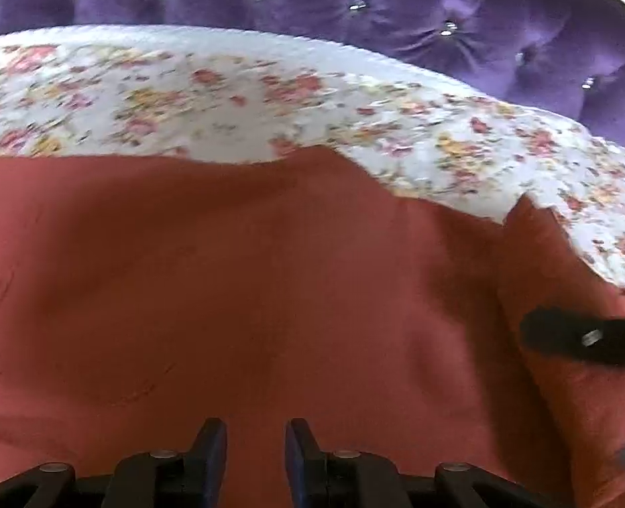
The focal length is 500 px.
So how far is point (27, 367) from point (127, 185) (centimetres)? roughly 12.1 cm
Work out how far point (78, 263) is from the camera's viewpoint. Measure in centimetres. roughly 23.7 cm
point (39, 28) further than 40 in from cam nope
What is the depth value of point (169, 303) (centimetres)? roughly 23.7 cm
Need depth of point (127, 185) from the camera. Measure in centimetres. roughly 27.2 cm
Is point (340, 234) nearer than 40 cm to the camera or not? yep
